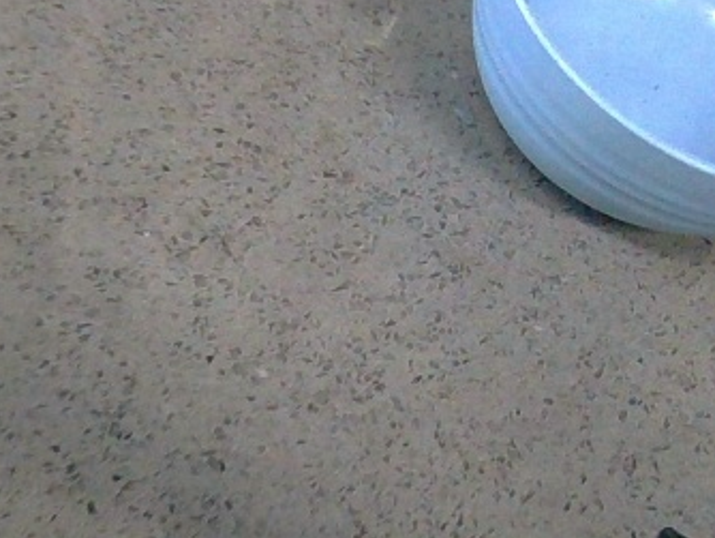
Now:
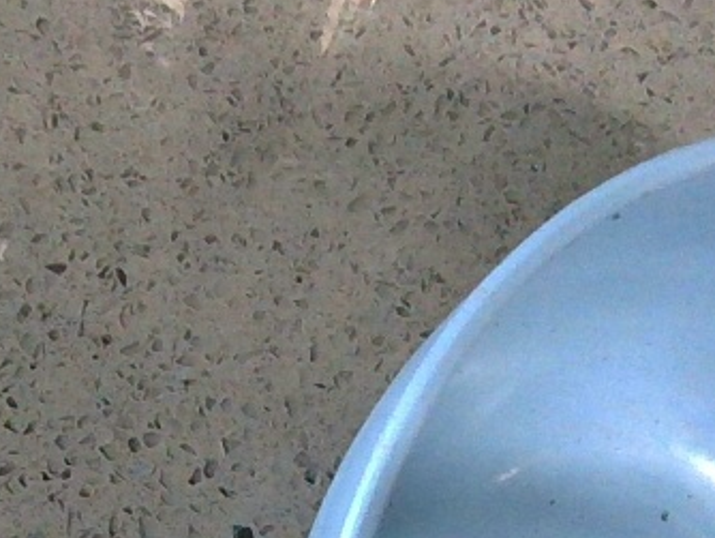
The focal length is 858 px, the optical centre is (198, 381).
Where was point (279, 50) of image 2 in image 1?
out of view
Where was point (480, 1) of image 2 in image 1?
out of view
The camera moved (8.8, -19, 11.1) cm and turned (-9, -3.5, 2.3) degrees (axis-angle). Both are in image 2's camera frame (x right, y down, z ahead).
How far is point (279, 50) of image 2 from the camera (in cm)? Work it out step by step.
Match in image 1: out of view, so can't triangulate
Depth by eye ~ 16.8 cm
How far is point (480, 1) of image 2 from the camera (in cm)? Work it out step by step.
Match in image 1: out of view, so can't triangulate
Depth by eye ~ 17.5 cm
